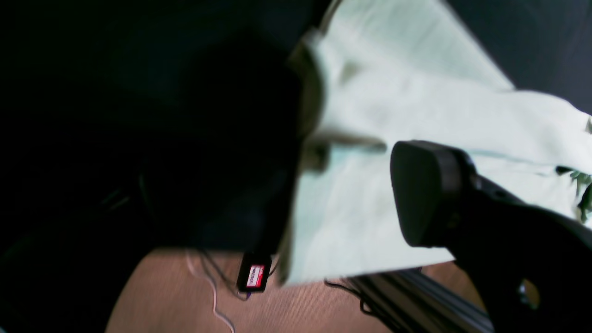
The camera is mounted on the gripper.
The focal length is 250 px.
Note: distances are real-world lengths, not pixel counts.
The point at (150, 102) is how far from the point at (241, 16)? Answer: Just about 5.8 cm.
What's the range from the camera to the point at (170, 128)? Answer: It's about 11.6 cm away.
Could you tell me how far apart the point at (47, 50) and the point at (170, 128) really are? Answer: About 4.9 cm.
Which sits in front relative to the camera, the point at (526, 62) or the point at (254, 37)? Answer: Should be the point at (254, 37).
